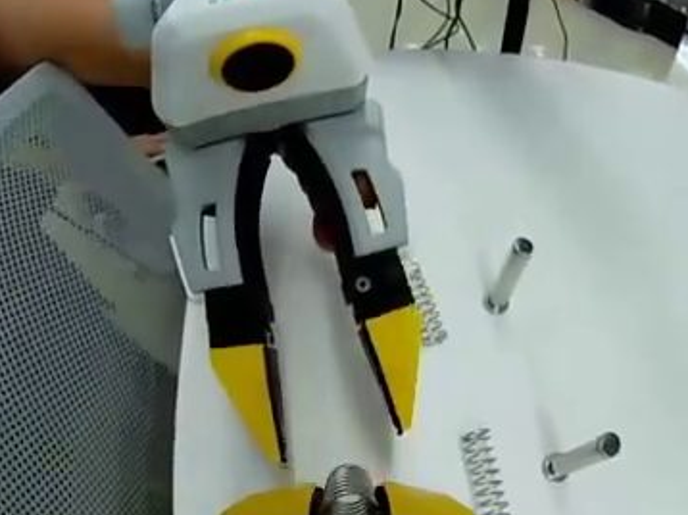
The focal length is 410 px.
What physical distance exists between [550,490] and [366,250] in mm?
162

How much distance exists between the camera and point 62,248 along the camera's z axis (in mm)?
204

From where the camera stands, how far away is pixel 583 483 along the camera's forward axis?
0.17m

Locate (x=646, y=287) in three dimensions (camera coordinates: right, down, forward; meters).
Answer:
(0.234, 0.014, 0.251)

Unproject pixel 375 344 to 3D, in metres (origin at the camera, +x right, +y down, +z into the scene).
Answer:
(0.012, 0.031, 0.143)

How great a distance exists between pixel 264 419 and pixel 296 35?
128 millimetres

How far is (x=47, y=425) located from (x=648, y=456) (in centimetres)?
34.4

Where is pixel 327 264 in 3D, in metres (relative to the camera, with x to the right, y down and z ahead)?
(-0.011, 0.004, 0.272)

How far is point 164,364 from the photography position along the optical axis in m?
0.27

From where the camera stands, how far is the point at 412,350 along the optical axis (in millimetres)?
143

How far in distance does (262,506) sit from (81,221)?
221mm

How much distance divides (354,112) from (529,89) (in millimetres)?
392

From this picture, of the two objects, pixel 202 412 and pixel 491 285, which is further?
pixel 491 285

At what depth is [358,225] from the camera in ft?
0.49

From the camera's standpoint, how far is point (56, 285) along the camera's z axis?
19.4 cm

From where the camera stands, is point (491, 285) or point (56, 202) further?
point (491, 285)

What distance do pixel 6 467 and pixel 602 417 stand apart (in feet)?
1.06

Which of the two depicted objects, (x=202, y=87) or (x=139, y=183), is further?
(x=139, y=183)

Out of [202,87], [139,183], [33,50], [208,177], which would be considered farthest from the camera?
[139,183]

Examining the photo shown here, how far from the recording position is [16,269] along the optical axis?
167 millimetres

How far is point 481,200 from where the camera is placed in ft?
1.01

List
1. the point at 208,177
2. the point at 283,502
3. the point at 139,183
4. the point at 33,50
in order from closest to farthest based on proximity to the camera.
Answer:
the point at 283,502, the point at 208,177, the point at 33,50, the point at 139,183

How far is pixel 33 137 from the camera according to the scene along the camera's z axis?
7.32 inches
